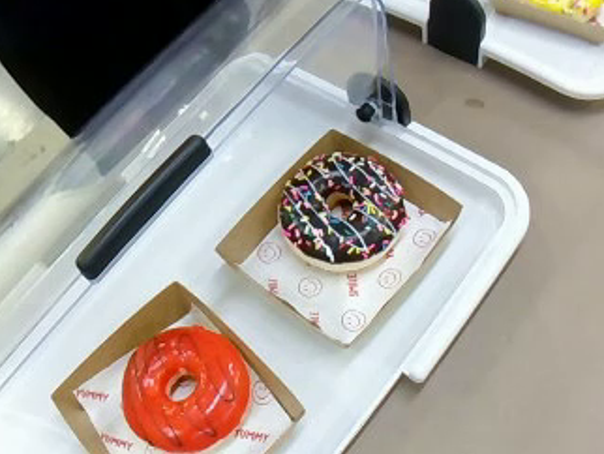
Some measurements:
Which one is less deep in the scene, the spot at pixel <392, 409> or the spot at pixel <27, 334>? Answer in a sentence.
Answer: Checking the spot at pixel <392, 409> against the spot at pixel <27, 334>, the one with less depth is the spot at pixel <27, 334>.
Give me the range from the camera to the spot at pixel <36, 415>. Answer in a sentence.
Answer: Along the camera's viewing axis, the spot at pixel <36, 415> is 48.4 centimeters out.
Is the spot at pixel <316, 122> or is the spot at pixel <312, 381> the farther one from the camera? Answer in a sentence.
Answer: Of the spot at pixel <316, 122> and the spot at pixel <312, 381>, the more distant from the viewpoint is the spot at pixel <316, 122>.
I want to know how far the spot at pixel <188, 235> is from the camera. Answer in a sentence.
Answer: The estimated depth of the spot at pixel <188, 235> from the camera is 54.8 centimeters.
